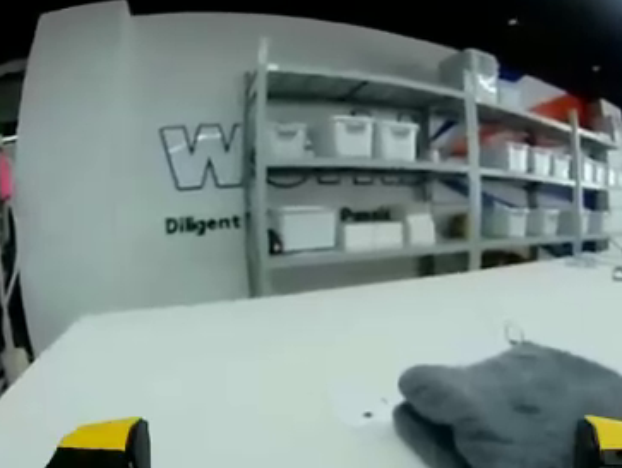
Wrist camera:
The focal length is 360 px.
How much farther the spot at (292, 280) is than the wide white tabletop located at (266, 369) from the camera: 212 centimetres.
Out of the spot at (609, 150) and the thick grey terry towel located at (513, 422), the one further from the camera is the spot at (609, 150).
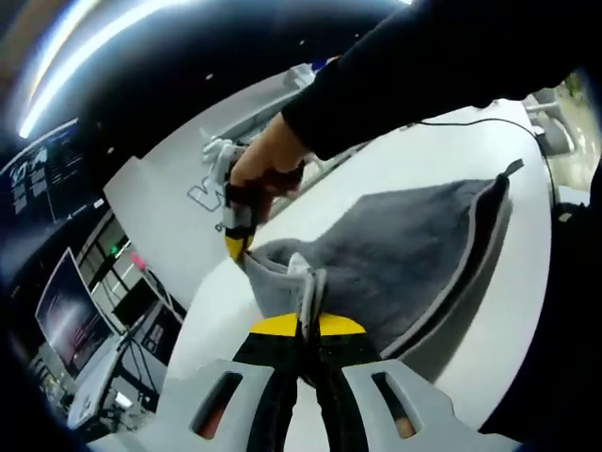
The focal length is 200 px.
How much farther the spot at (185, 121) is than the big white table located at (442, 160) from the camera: 198 centimetres.
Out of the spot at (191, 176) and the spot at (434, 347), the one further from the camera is the spot at (191, 176).
